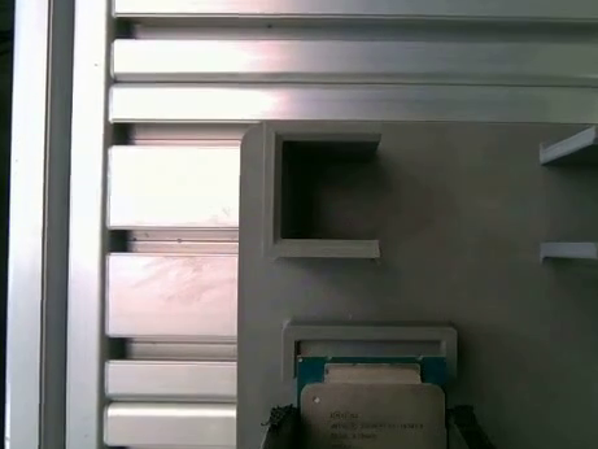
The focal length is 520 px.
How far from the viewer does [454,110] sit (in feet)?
0.61

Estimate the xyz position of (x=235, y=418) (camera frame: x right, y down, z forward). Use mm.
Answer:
(-23, 71, 191)

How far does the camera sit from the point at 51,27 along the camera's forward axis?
0.656 ft

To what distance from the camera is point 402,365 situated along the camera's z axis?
15.5 centimetres

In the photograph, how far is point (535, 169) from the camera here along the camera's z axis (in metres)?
0.18

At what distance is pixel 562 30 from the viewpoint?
0.19m

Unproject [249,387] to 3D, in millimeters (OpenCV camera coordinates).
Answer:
(-17, 57, 183)

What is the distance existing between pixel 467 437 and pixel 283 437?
0.05 meters

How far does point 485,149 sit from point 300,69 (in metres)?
0.07

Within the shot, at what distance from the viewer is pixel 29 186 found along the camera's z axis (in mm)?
199

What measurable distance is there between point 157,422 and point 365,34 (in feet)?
0.54

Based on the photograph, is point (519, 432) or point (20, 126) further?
point (20, 126)

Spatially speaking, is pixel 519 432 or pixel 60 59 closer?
pixel 519 432

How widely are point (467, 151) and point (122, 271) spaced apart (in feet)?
0.44

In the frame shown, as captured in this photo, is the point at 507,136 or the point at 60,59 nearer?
the point at 507,136

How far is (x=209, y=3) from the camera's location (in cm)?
19.5

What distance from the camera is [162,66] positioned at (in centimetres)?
19.7

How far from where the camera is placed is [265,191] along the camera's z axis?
146 mm

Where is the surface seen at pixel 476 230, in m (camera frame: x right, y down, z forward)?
(0.063, 0.002, 0.179)

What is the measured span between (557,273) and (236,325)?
0.384ft

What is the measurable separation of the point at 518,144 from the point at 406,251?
5.6 cm
